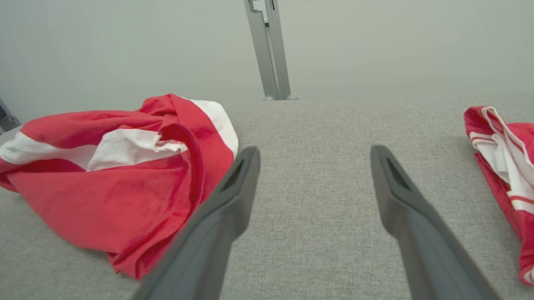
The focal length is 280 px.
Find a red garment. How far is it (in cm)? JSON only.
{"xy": [114, 171], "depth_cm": 25.1}
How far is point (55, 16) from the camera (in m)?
0.767
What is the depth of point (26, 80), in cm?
90.5
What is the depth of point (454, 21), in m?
0.626
